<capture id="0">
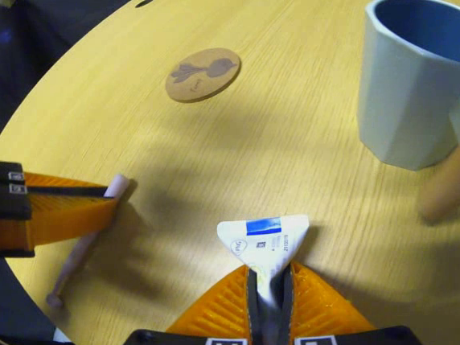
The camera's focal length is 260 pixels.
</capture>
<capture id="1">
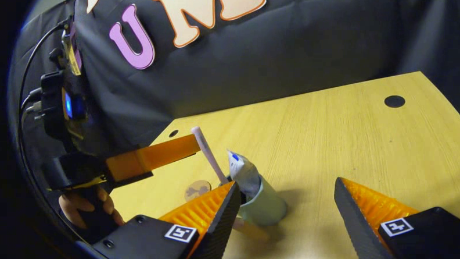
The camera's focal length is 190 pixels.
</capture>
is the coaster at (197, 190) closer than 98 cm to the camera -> Yes
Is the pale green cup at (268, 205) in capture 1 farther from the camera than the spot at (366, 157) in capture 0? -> Yes
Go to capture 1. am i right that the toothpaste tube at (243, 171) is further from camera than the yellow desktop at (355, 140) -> No
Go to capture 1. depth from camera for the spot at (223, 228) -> 10.9 cm
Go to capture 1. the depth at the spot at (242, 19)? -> 49.8 cm
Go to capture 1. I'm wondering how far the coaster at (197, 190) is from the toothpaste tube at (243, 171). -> 27.5 cm
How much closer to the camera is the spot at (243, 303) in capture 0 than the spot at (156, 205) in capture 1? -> 38.5 cm
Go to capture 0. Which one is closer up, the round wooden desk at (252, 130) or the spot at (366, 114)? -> The spot at (366, 114)
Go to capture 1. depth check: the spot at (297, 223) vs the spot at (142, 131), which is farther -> The spot at (142, 131)
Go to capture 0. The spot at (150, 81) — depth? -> 29.9 cm
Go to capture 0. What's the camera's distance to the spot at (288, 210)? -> 17.5 cm
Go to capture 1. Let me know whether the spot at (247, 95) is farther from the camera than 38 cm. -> Yes
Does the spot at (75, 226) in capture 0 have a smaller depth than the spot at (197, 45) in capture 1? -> Yes
